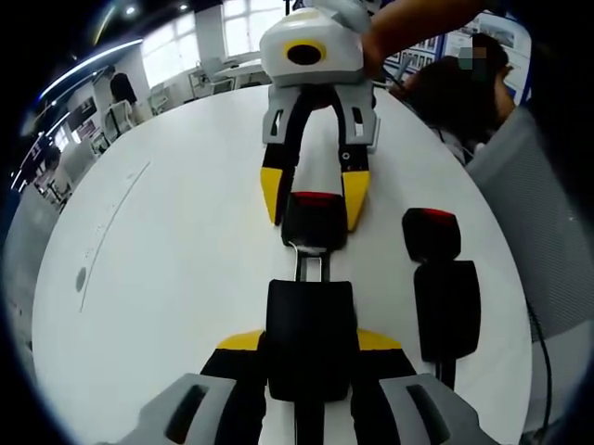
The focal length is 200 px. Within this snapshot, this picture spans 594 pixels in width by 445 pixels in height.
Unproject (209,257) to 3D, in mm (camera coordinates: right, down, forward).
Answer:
(-85, 18, 158)

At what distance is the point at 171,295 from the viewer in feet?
0.45

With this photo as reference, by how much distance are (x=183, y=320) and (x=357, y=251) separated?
15.6 centimetres

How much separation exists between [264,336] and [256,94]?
1.935 ft

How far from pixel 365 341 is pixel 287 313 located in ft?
0.14

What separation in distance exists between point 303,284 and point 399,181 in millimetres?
174

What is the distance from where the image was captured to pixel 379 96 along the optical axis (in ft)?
1.36

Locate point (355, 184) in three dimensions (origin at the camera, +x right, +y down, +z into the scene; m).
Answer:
(0.037, -0.040, 0.142)

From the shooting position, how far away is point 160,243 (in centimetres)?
16.8

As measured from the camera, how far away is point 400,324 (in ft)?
0.40

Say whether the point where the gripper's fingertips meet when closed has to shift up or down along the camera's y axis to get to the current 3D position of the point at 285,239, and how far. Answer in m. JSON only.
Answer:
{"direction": "up", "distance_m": 0.056}

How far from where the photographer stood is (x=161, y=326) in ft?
0.40

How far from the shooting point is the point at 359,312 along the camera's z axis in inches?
5.12

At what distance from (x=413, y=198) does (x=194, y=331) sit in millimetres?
245

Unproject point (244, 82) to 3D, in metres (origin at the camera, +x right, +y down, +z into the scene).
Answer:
(-0.725, -1.823, 1.712)

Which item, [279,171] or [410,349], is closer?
[410,349]

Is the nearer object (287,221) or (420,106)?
(287,221)

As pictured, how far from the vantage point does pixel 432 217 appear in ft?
0.45

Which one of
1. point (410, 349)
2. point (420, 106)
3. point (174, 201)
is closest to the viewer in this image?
point (410, 349)

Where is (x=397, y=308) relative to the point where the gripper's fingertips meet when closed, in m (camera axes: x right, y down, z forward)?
(0.065, -0.005, 0.014)

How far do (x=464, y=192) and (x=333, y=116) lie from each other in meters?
0.26

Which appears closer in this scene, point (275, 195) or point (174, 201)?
point (275, 195)

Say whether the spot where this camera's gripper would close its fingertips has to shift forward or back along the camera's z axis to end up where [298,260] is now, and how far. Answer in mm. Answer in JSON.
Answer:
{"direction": "forward", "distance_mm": 32}

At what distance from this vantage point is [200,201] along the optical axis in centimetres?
19.8

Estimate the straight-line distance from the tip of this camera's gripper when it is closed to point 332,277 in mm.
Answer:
45

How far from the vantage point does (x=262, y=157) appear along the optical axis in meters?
0.24

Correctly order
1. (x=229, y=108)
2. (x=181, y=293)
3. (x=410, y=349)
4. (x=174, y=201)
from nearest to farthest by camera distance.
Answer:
(x=410, y=349)
(x=181, y=293)
(x=174, y=201)
(x=229, y=108)
